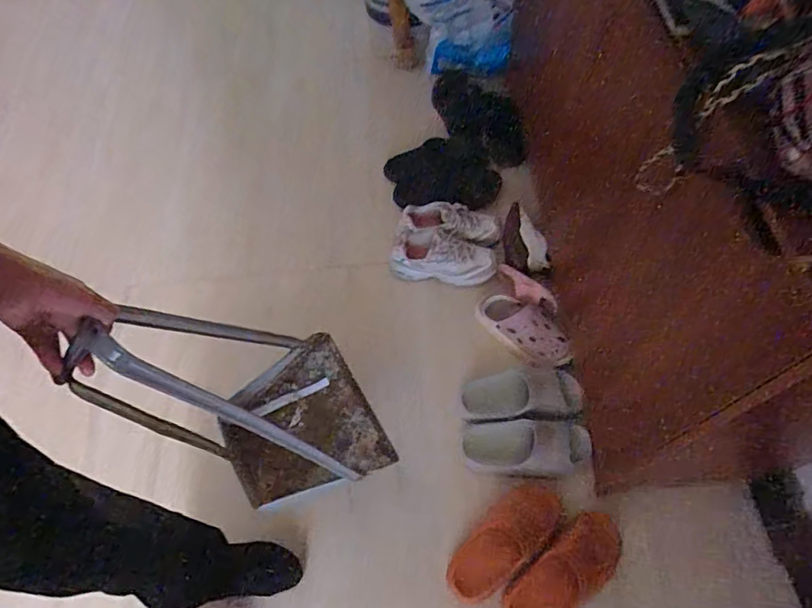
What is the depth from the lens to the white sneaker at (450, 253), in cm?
123.7
